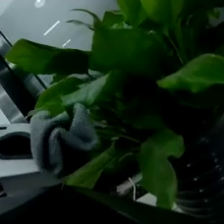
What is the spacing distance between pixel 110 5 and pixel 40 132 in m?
0.912

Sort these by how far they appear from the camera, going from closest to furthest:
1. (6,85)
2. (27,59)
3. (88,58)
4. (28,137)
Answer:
(28,137)
(27,59)
(88,58)
(6,85)

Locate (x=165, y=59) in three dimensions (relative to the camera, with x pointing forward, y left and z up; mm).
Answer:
(209, -78, 72)

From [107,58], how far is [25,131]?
12.9 cm

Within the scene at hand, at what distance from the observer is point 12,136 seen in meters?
0.136

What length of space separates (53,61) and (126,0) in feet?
0.466

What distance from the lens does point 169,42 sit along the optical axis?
258 mm

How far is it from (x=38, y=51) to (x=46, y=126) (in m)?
0.146

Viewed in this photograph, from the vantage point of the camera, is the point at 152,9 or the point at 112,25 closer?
the point at 152,9

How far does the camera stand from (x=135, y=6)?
0.634ft

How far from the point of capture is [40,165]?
100 millimetres

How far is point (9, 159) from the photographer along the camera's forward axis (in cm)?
10.8

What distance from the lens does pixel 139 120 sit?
21.6 centimetres

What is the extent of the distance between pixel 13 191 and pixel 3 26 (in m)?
1.061

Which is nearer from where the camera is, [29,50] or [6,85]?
[29,50]

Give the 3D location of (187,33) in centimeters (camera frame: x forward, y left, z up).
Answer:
(20.5, -11.5, 11.0)

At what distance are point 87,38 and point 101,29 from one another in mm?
736

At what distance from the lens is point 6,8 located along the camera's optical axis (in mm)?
688

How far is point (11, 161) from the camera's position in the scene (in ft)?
0.350

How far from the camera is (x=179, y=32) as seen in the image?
0.209m

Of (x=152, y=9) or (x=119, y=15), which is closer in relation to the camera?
(x=152, y=9)

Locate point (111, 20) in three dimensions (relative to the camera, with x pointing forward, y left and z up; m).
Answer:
(0.266, -0.007, 0.174)

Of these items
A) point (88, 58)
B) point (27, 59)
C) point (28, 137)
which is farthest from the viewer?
point (88, 58)
